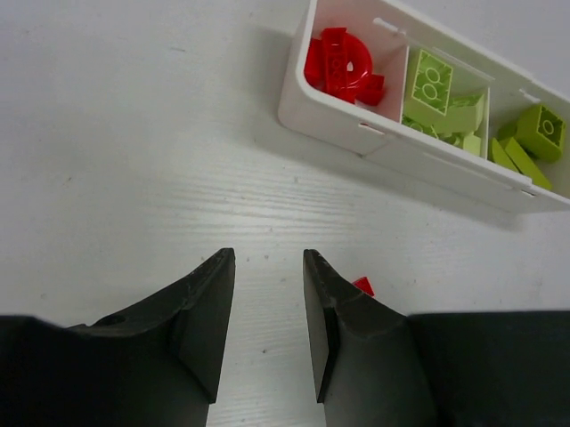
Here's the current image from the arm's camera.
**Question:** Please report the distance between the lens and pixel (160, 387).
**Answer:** Around 2.5 inches.

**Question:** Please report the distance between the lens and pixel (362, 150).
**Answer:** Around 10.6 inches.

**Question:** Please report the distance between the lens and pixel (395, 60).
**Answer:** Around 10.8 inches.

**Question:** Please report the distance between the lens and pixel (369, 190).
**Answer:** Around 11.1 inches.

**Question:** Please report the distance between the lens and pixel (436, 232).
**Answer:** Around 11.9 inches.

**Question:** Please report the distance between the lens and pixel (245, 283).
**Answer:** Around 9.2 inches.

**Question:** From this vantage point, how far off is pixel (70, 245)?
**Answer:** Maybe 7.9 inches.

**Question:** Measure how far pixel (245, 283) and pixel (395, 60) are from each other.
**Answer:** 8.1 inches or so.

